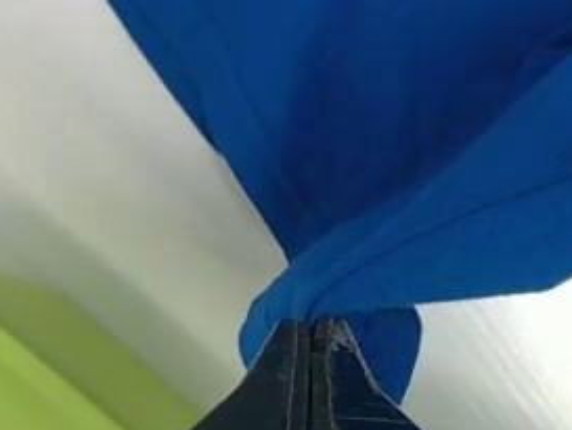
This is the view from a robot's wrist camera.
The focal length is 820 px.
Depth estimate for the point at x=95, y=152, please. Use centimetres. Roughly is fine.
31 centimeters

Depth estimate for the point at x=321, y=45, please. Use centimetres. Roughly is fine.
28 centimeters

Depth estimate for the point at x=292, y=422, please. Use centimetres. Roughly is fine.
9 centimeters

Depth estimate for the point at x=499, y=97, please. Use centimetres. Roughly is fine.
27 centimeters

